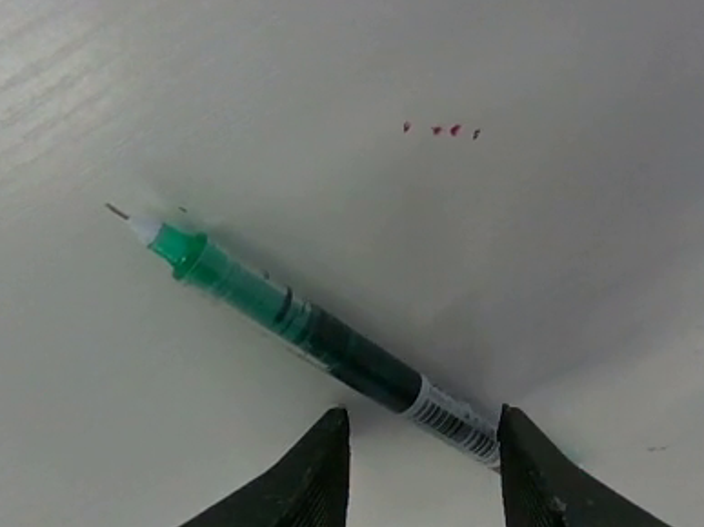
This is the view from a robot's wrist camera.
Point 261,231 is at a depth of 12.7cm.
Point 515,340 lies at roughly 14.9cm from the camera.
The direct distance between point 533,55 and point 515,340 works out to 5.9cm.
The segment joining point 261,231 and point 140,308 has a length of 2.6cm.
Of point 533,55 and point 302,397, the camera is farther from point 302,397.
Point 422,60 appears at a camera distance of 11.6cm.
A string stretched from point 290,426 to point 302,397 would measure 0.8cm.
